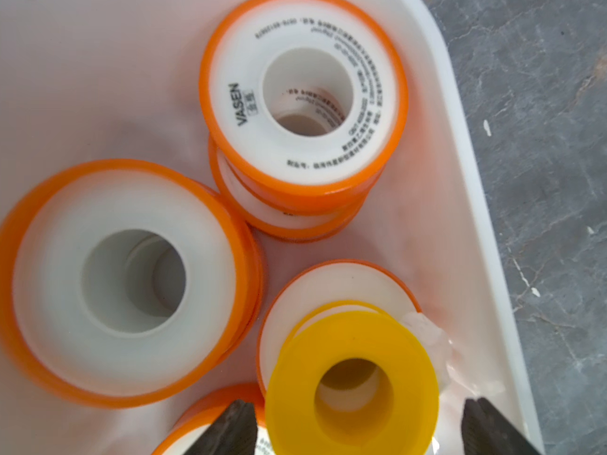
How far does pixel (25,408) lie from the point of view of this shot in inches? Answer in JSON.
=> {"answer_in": 4.6}
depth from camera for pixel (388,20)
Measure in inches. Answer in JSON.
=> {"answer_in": 4.2}
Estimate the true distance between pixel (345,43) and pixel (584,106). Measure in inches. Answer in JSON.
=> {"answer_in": 6.2}
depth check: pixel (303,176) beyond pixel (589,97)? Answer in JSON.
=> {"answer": false}
